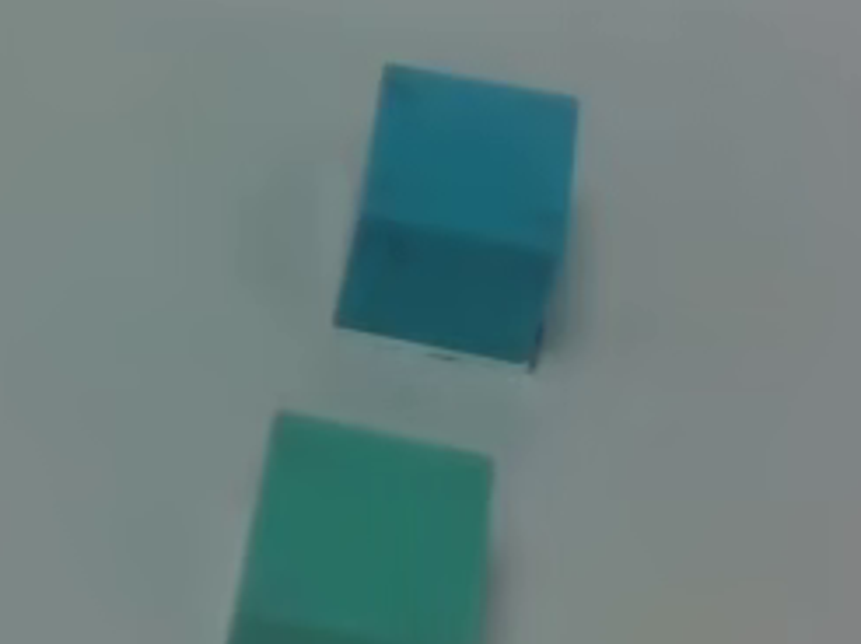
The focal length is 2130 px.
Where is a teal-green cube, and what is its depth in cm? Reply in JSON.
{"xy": [362, 607], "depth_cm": 34.6}
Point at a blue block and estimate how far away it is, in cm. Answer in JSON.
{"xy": [470, 183], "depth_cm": 40.1}
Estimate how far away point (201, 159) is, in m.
0.448
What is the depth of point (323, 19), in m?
0.478
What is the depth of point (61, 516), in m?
0.391
